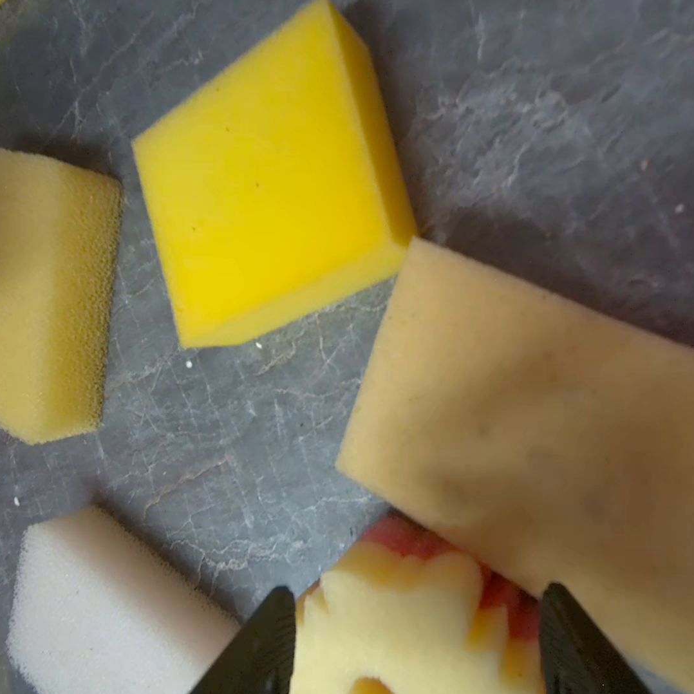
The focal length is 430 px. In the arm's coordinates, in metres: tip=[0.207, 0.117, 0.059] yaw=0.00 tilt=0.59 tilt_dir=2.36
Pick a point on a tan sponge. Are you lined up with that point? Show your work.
Tan sponge: at (623, 470)
Going straight down, the gripper lands at: (439, 565)
Offset right in the picture: about 0.043 m
Offset up in the picture: about 0.027 m
Picture right, in the arm's axes = (cos(yaw), sin(yaw)) = (cos(0.00), sin(0.00)) = (1.000, 0.000)
Picture up, in the arm's axes = (-sin(yaw), cos(yaw)) = (0.000, 1.000)
Move = offset right * picture right + offset up * picture up = 0.043 * (1.000, 0.000) + 0.027 * (0.000, 1.000) = (0.043, 0.027) m
Target = tip + move = (0.207, 0.117) + (0.043, 0.027) = (0.250, 0.144) m
Distance to move = sqrt(0.043^2 + 0.027^2) = 0.051 m
Lined up (within 0.02 m)? 0.051 >= 0.02, so no
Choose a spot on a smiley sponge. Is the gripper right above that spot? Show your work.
Smiley sponge: at (404, 657)
Going straight down, the gripper lands at: (439, 565)
Offset right in the picture: about -0.007 m
Offset up in the picture: about -0.021 m
Picture right, in the arm's axes = (cos(yaw), sin(yaw)) = (cos(0.00), sin(0.00)) = (1.000, 0.000)
Picture up, in the arm's axes = (-sin(yaw), cos(yaw)) = (0.000, 1.000)
Move = offset right * picture right + offset up * picture up = -0.007 * (1.000, 0.000) + (-0.021) * (0.000, 1.000) = (-0.007, -0.021) m
Target = tip + move = (0.207, 0.117) + (-0.007, -0.021) = (0.200, 0.096) m
Distance to move = sqrt((-0.007)^2 + (-0.021)^2) = 0.022 m
Lined up (within 0.02 m)? 0.022 >= 0.02, so no
